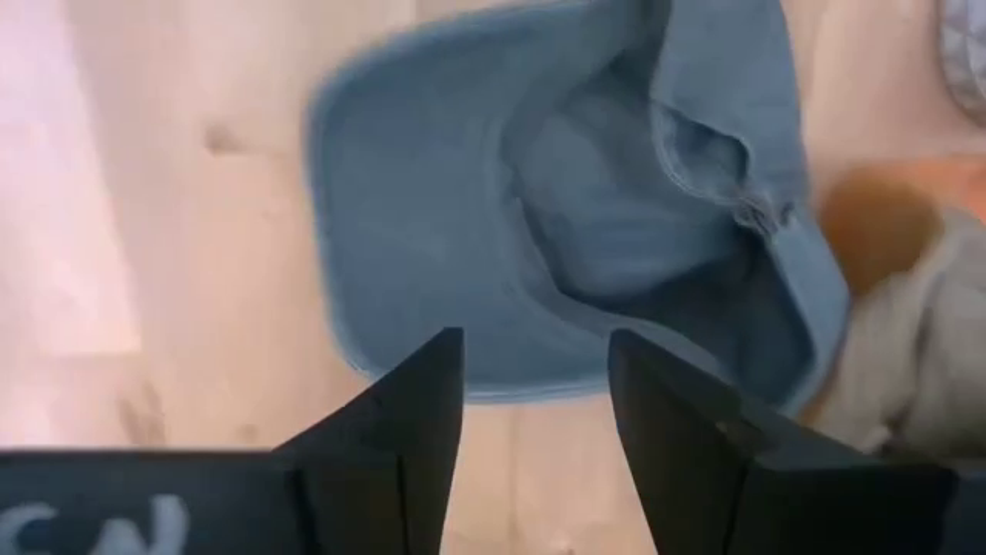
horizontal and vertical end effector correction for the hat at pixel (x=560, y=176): 2 centimetres right, 2 centimetres up
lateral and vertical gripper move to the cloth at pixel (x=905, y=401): 15 centimetres right, 6 centimetres down
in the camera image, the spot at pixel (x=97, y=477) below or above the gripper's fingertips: below
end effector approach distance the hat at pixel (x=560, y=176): 14 centimetres
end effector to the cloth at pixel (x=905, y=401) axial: 7 centimetres
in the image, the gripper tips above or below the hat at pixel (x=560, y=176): below
